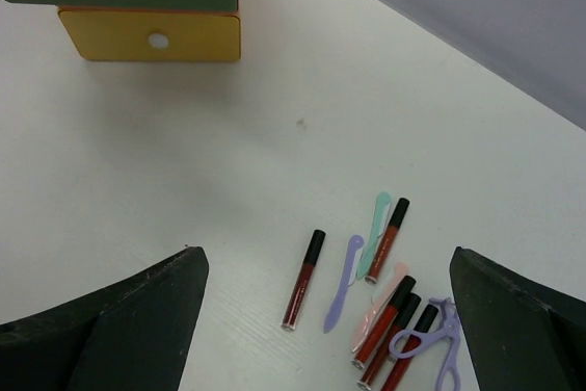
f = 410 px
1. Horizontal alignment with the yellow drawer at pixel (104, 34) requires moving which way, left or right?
The yellow drawer at pixel (104, 34) lies to the gripper's left.
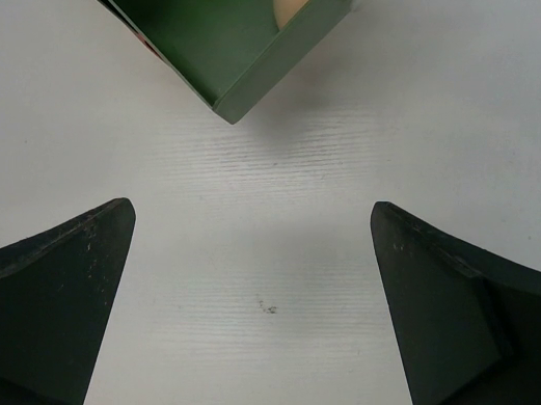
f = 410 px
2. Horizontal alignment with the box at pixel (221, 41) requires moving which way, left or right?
The box at pixel (221, 41) lies to the gripper's left.
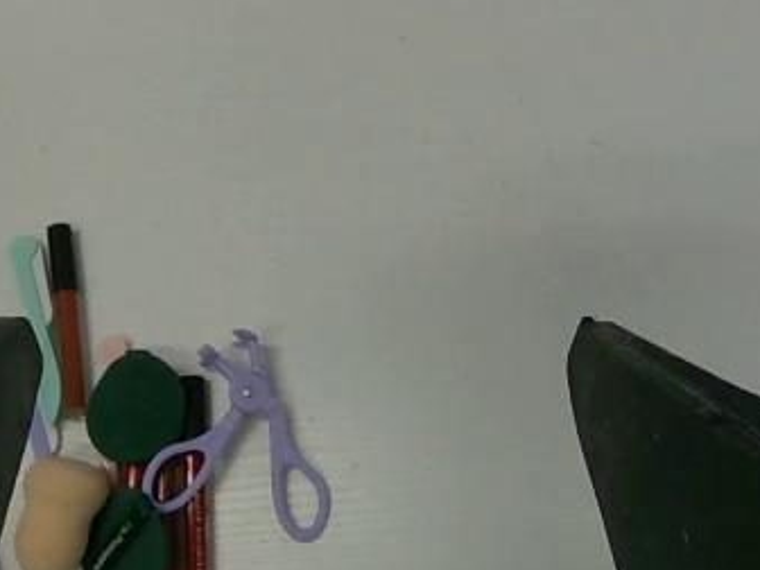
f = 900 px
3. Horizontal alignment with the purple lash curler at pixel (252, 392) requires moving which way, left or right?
The purple lash curler at pixel (252, 392) lies to the gripper's left.
